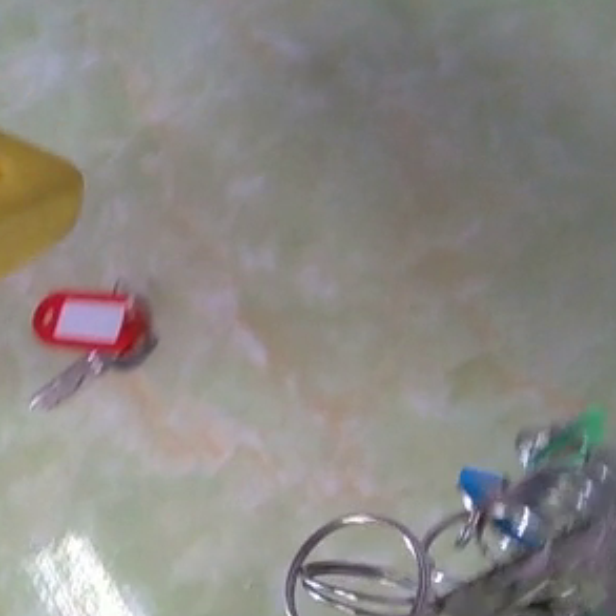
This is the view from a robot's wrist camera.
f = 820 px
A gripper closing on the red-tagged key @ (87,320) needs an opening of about 23mm.
